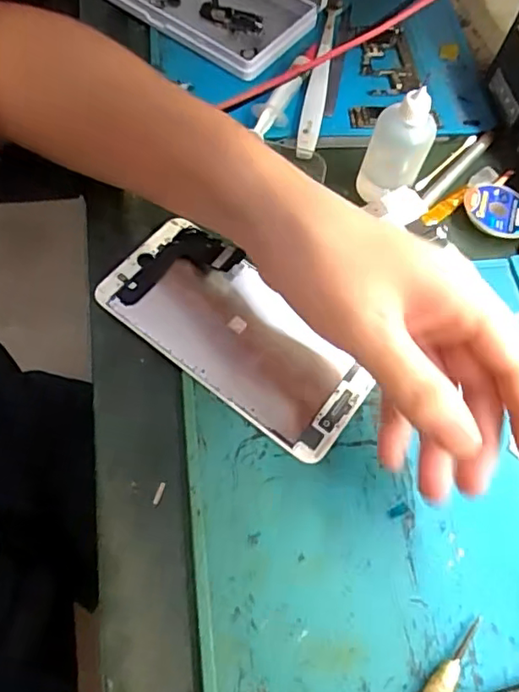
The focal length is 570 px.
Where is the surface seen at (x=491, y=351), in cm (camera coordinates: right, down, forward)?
(9.2, 0.2, 22.9)

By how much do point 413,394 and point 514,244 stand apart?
0.193m

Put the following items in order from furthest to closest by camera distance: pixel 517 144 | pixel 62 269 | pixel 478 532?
pixel 62 269 → pixel 517 144 → pixel 478 532

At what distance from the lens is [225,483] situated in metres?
0.290

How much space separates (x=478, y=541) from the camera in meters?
0.287

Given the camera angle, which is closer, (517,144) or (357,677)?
(357,677)

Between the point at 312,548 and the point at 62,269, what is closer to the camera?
the point at 312,548

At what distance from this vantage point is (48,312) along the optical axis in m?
1.245

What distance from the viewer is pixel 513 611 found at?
0.905ft

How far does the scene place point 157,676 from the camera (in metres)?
0.255

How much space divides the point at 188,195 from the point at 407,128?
13.6 cm

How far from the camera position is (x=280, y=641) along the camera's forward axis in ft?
0.865

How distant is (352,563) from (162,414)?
118 mm

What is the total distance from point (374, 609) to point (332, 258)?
0.164 meters

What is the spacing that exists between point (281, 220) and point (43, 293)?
1122 mm

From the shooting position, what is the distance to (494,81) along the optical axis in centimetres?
37.2

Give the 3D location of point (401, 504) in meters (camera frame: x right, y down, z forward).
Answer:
(0.070, 0.077, 0.291)

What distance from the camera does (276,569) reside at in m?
0.276

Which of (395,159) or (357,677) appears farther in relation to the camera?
(395,159)

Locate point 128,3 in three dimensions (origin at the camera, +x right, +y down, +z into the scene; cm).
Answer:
(-10.1, -26.3, 41.6)

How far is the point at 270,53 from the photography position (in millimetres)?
405

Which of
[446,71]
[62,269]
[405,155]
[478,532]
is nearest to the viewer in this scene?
[478,532]

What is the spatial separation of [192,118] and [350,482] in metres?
0.193
